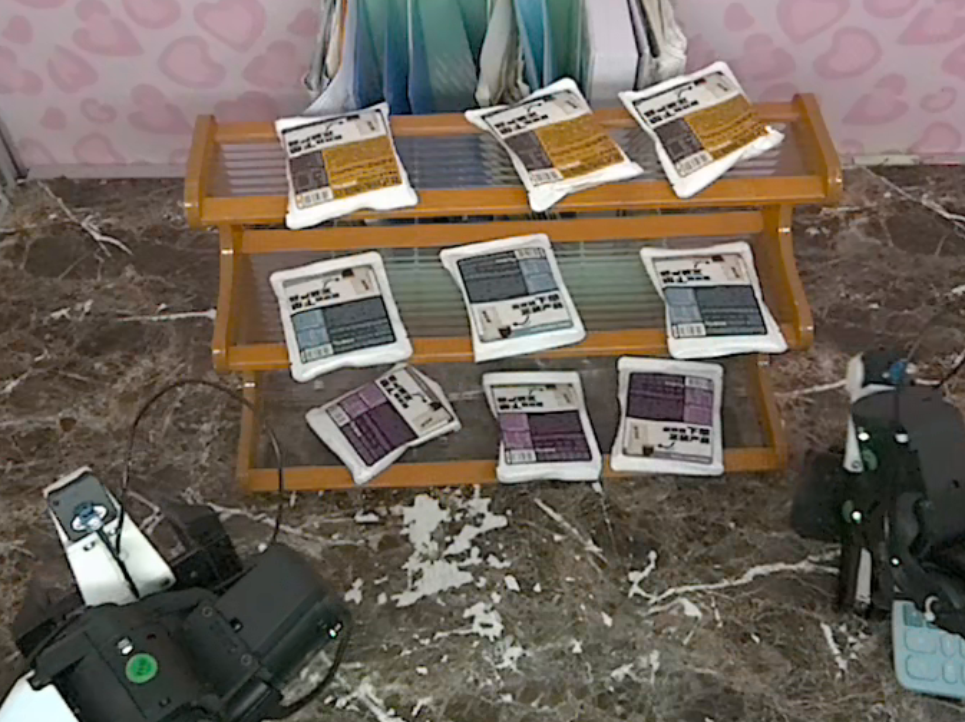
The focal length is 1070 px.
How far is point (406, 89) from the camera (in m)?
0.993
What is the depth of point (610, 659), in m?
0.878
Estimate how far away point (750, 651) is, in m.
0.883
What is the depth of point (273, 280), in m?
0.932
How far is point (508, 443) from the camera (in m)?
0.955
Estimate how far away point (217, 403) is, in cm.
104.2
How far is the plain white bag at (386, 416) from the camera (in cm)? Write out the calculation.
Edge pixels: (333, 447), (440, 386)
Actual size ≈ 11.4 cm
Apparent size = √((440 - 333)² + (447 - 386)²) = 123 px
Depth = focal length × actual size / apparent size = 1070 × 11.4 / 123 = 99.2 cm
